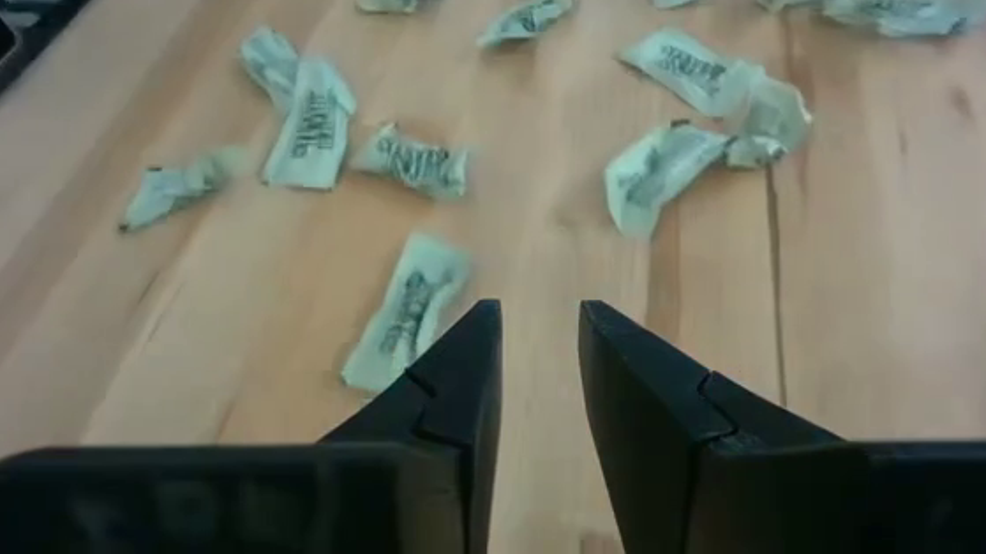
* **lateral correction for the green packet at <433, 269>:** Left
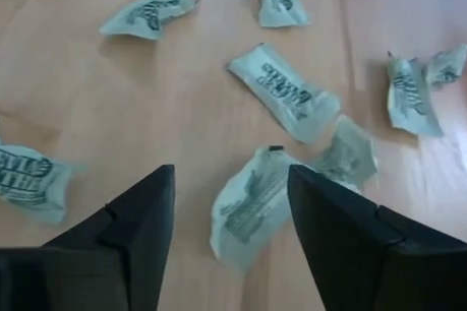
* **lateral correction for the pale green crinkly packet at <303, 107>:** Right
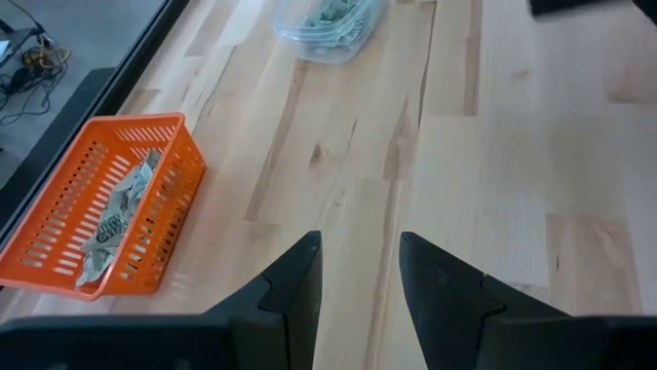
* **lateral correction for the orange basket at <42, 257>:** Left
